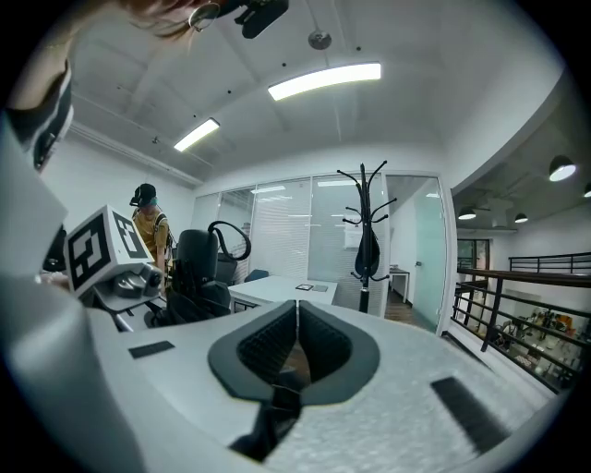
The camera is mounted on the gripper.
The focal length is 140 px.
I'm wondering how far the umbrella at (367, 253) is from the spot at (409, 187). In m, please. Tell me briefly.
They're about 2.37 m apart.
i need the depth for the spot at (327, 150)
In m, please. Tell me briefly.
Looks like 2.21 m.
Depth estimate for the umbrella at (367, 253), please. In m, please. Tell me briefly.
0.74 m or so.
